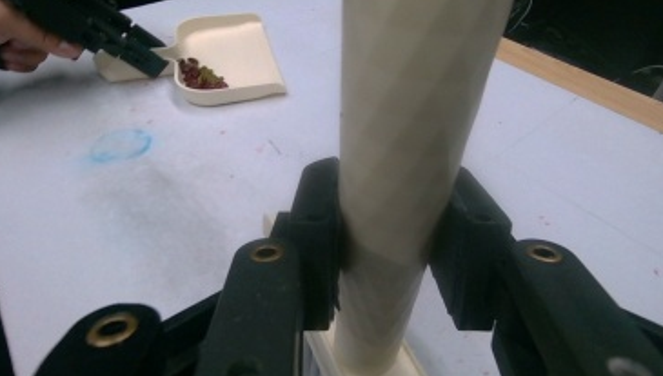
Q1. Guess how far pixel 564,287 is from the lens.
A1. About 61 mm

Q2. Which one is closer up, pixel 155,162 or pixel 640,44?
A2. Pixel 155,162

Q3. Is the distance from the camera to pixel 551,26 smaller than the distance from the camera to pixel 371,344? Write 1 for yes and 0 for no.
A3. 0

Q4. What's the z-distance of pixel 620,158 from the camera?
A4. About 326 mm

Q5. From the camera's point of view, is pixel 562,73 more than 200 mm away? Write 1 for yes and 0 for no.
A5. 1

